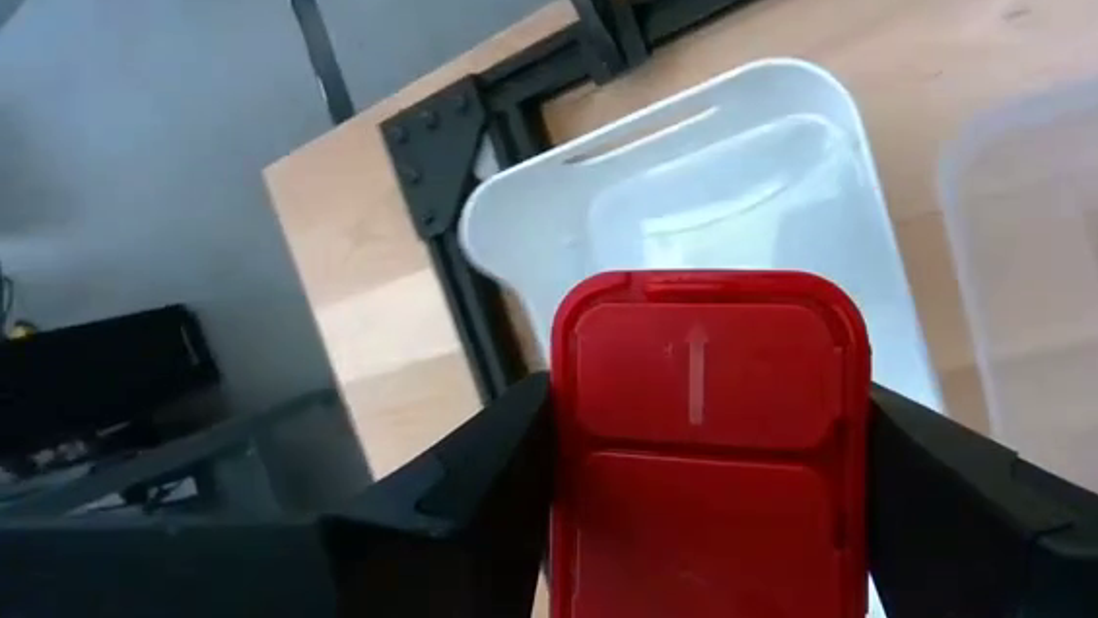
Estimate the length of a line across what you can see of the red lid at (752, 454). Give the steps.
Real size ~ 4.4 cm
Opposite edges: (560, 454), (863, 454)
Size in the image = 863 - 560 = 303 px
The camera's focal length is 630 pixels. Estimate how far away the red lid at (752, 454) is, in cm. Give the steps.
Distance = focal length * real size / size in the image = 630 * 4.4 / 303 = 9.1 cm
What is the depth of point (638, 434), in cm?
9.3
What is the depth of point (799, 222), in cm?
26.2
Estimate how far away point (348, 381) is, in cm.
38.1
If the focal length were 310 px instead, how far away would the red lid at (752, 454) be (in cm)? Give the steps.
Distance = focal length * real size / size in the image = 310 * 4.4 / 303 = 4.5 cm
